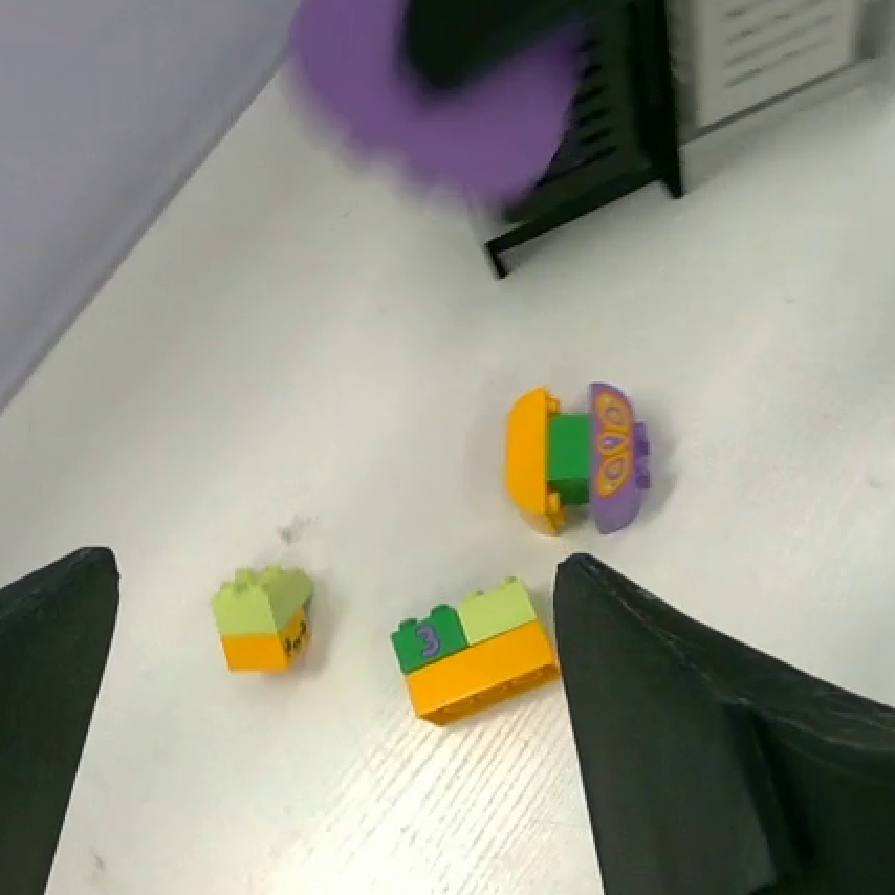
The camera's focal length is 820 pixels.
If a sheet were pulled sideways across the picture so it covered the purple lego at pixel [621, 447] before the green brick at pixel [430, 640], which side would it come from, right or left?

right

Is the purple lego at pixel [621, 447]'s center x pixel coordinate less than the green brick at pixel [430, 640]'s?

no

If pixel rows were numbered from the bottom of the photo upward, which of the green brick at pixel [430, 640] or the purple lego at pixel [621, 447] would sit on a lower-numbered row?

the green brick

